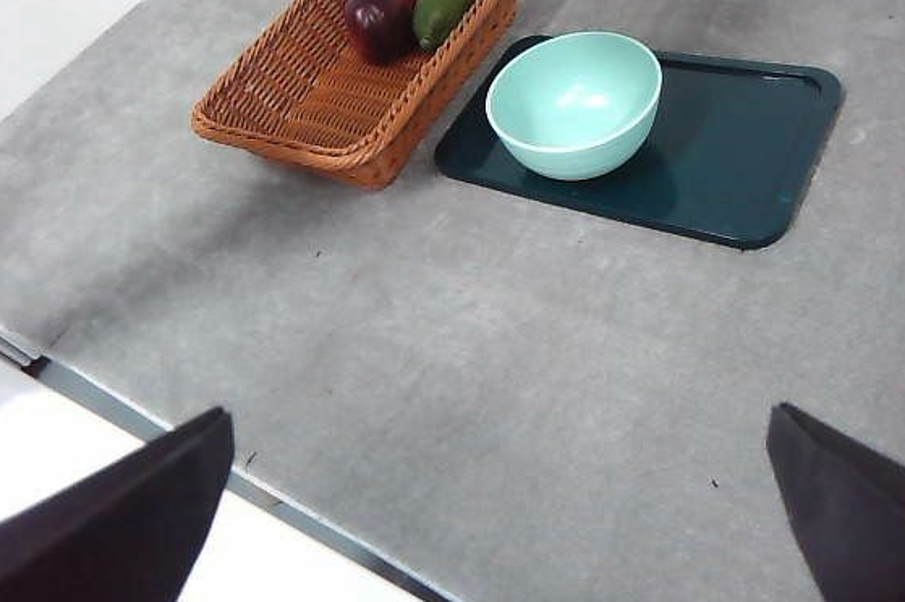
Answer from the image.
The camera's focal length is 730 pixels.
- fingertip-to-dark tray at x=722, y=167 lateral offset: 0.149 m right
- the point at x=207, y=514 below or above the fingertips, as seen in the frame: below
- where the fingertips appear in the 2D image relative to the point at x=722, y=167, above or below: below
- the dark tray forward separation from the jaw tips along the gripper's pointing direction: 0.374 m
